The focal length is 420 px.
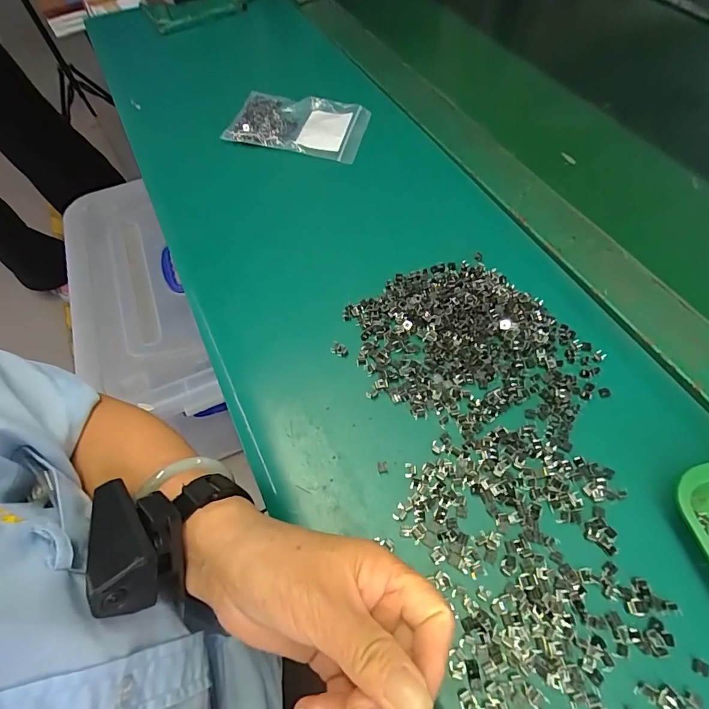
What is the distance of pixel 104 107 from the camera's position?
180.9 centimetres

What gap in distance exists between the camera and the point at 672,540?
0.25 metres

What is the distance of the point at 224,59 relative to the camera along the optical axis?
73.4 centimetres

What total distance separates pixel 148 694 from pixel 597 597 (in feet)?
0.81

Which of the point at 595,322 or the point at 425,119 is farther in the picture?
the point at 425,119

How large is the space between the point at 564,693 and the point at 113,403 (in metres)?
0.34

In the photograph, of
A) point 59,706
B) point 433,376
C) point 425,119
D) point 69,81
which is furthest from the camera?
point 69,81

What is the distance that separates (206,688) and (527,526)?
215 millimetres

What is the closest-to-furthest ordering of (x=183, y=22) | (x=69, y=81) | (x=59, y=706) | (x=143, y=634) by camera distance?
1. (x=59, y=706)
2. (x=143, y=634)
3. (x=183, y=22)
4. (x=69, y=81)

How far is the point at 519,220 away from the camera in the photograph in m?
0.40

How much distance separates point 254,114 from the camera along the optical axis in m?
0.48

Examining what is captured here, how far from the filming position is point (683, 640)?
0.754 feet

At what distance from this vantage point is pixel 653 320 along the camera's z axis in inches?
13.06

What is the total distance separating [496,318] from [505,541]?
0.537 feet

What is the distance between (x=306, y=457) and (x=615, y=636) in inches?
8.05

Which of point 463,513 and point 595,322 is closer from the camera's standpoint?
point 463,513

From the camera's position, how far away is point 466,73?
979 mm

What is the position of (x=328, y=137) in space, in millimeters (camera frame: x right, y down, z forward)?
(-29, -238, 465)

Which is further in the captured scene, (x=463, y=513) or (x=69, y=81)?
(x=69, y=81)

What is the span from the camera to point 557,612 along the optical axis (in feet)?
0.78

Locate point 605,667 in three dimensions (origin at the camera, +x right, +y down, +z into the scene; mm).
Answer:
(134, 167, 225)

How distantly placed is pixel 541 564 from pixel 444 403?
0.11m

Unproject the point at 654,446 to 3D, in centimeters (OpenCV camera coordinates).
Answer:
(20.1, 6.2, 28.3)
